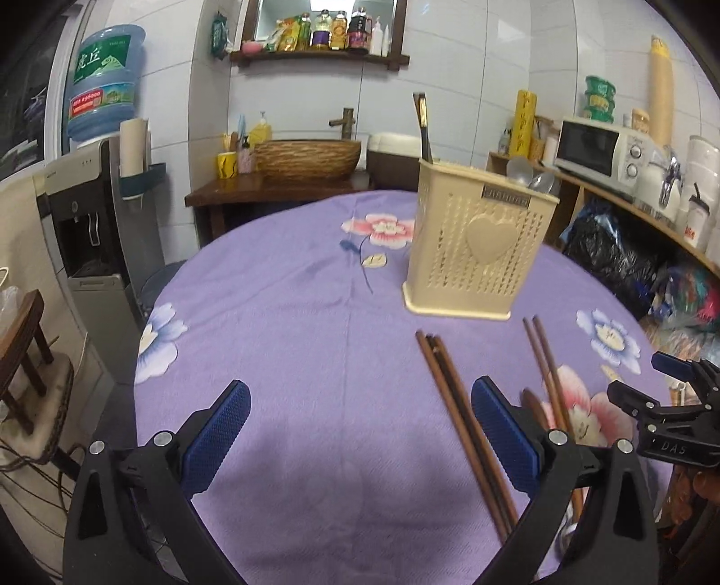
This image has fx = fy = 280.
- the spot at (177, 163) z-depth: 68.8 cm.
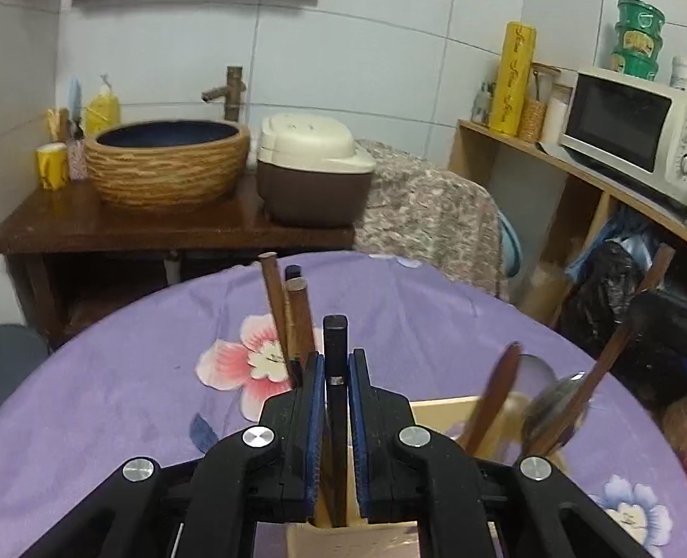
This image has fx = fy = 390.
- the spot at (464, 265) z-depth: 89.2 cm.
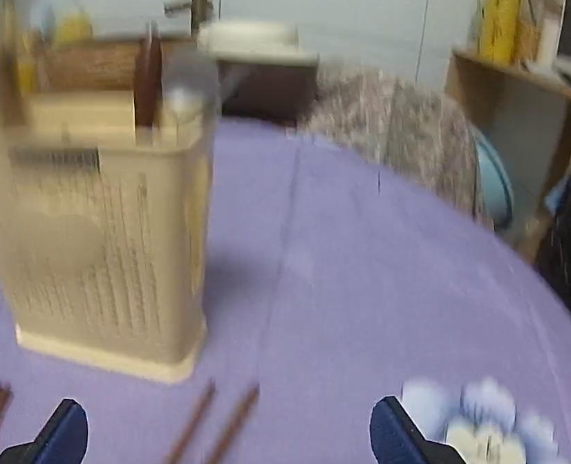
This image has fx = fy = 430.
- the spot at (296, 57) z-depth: 72.7 cm.
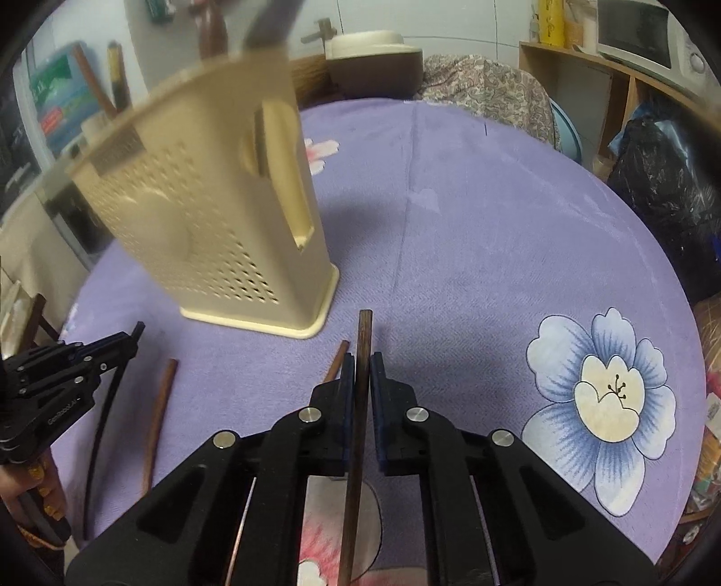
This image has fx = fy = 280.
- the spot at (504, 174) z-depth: 25.5 cm.
